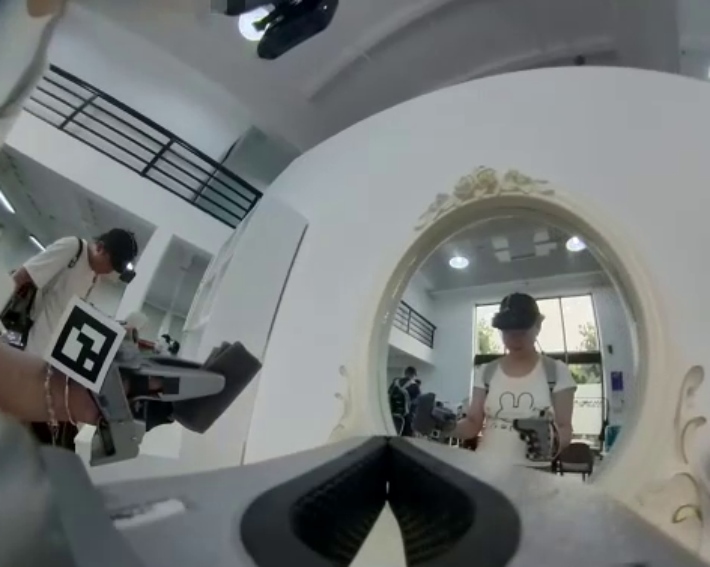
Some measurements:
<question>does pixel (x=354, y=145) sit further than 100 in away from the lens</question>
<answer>Nope</answer>
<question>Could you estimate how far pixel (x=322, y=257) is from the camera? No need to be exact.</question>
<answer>35 in</answer>
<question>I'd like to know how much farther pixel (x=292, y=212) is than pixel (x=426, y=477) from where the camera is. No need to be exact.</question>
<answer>43 in</answer>
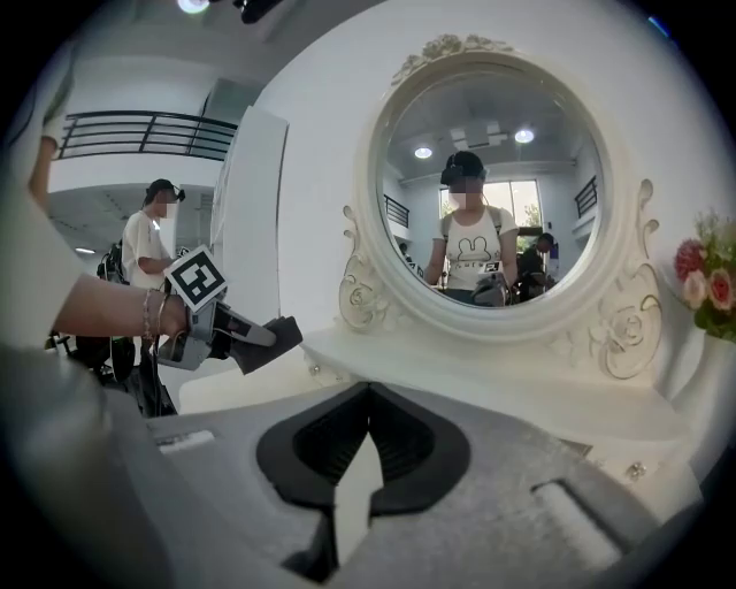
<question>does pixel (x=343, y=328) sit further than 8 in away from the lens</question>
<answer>Yep</answer>
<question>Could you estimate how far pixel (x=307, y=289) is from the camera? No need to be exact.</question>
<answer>25 in</answer>
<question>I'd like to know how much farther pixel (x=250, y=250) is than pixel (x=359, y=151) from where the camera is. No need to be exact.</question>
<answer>13 in</answer>
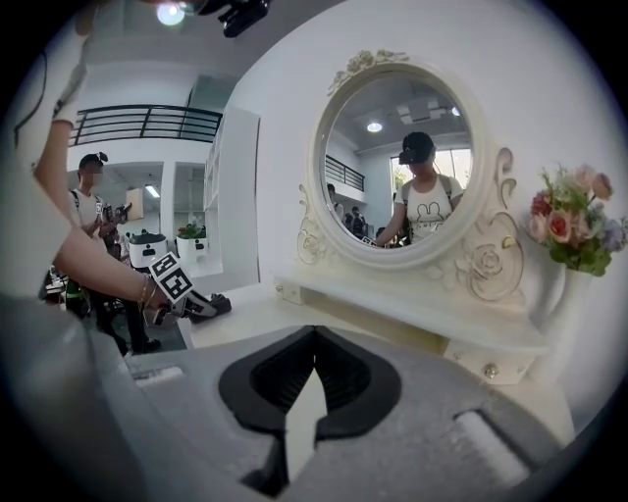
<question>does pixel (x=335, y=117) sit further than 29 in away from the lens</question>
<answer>Nope</answer>
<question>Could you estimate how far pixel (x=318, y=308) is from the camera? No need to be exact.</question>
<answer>17 in</answer>
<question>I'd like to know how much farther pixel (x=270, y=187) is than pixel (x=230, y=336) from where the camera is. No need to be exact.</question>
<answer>20 in</answer>
